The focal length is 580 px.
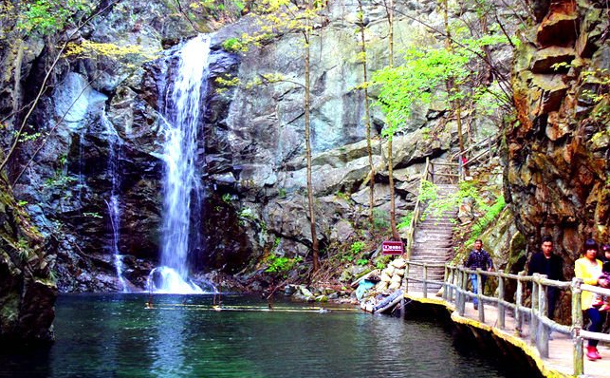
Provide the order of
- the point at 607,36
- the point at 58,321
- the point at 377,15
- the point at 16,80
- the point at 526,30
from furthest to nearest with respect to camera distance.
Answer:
the point at 377,15 > the point at 16,80 > the point at 58,321 > the point at 526,30 > the point at 607,36

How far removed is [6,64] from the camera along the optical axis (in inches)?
990

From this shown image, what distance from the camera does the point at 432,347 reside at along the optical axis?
12699mm

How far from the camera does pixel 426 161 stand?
26.1 meters

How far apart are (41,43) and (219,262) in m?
13.3

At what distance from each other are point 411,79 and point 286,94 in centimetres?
1325

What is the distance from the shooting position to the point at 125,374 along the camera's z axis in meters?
9.94

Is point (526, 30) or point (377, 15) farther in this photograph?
point (377, 15)

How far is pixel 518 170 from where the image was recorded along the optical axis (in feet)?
41.7

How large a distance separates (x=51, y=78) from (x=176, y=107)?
6.06m

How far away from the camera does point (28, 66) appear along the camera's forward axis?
27.4 meters

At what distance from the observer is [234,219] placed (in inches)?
1154

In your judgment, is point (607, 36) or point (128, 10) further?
point (128, 10)

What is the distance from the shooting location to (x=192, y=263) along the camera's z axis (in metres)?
29.1

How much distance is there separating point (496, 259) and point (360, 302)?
6197mm

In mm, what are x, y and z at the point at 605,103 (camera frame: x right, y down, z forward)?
(5155, -1457, 9772)

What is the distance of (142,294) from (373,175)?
1130cm

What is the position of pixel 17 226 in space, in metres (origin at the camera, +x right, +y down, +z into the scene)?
(-6.10, 0.80, 12.64)

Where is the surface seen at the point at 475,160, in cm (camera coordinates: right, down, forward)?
(740, -125, 2493)

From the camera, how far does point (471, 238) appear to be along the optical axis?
19.3 m

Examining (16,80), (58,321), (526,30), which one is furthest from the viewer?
(16,80)

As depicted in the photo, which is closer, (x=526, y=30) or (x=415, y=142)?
(x=526, y=30)

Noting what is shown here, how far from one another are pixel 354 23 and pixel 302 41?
11.5ft
